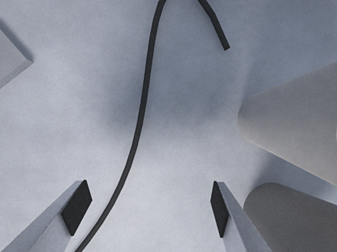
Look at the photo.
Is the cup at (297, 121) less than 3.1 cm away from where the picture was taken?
No

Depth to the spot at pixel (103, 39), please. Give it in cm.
12.6 cm

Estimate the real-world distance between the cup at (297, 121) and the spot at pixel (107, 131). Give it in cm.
12.9 cm

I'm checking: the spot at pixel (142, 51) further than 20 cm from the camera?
No

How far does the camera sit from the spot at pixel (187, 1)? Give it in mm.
130 mm

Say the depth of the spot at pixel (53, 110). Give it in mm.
127 mm

